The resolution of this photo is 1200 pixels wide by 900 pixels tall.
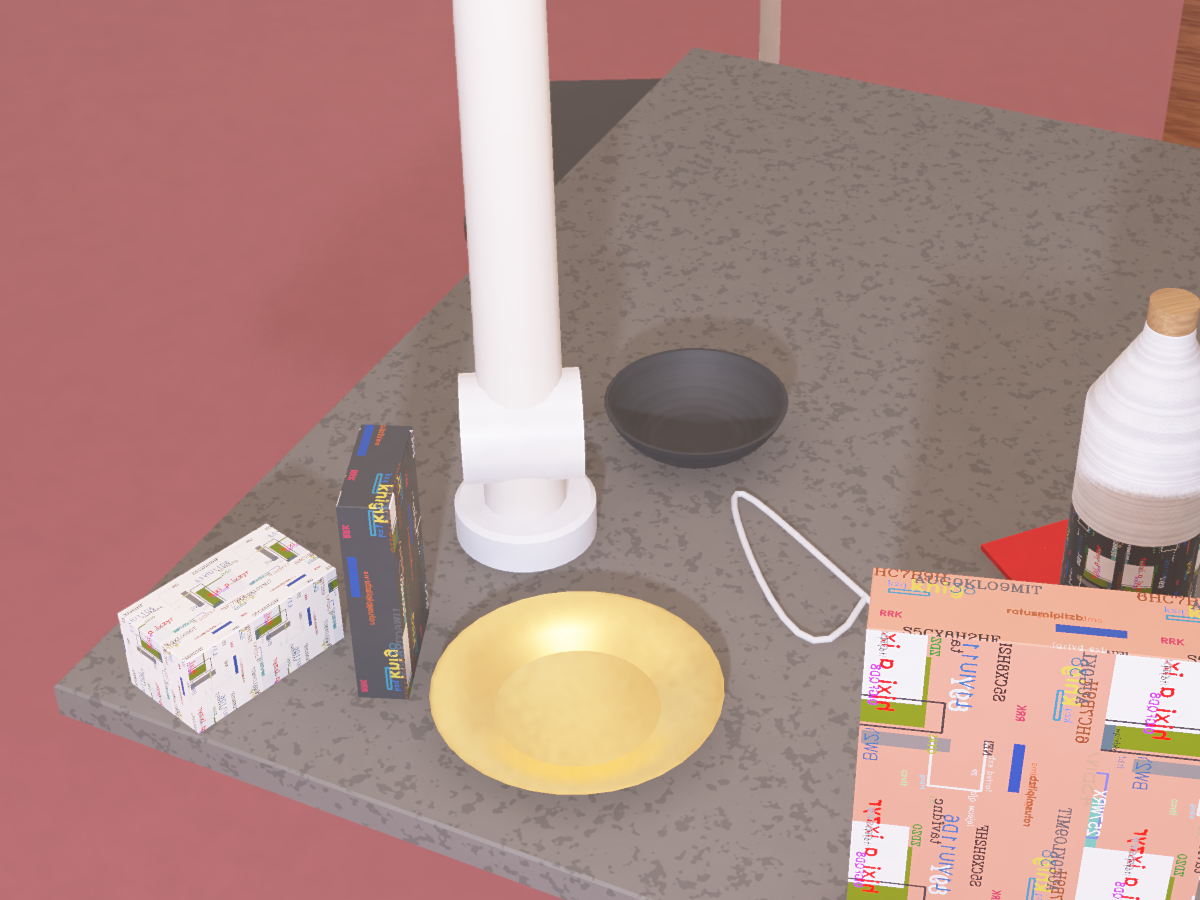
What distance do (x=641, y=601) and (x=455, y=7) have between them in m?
0.433

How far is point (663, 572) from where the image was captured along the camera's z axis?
1579 millimetres

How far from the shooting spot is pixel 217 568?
4.887 feet

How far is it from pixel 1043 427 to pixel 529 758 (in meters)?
0.546

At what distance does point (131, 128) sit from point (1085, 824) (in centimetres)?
300.5

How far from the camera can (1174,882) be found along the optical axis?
1212mm

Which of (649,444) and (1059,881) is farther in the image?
(649,444)

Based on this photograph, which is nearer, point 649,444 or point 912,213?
point 649,444

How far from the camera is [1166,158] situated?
2.058 meters

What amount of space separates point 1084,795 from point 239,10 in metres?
3.400

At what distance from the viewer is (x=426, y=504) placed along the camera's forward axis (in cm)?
164.9

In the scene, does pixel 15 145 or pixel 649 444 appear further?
pixel 15 145

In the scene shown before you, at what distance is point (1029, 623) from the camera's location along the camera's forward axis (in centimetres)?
113.9

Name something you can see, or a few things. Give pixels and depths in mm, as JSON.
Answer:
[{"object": "plate", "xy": [576, 692], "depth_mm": 1472}, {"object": "box", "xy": [232, 626], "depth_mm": 1441}]

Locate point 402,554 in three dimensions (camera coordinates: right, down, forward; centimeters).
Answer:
(-13.2, 7.0, 142.7)

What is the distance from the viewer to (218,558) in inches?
58.99

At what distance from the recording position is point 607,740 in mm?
1434

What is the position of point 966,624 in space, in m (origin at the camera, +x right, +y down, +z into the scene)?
(0.196, 0.093, 1.139)
